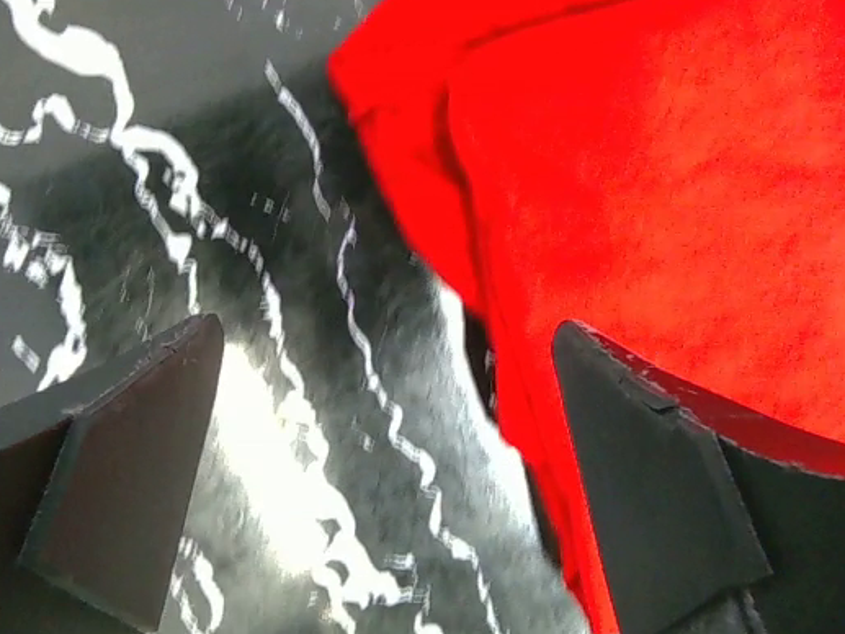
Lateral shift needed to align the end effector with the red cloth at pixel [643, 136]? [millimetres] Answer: right 77 millimetres
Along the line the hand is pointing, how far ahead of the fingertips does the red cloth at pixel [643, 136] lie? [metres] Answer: about 0.072 metres
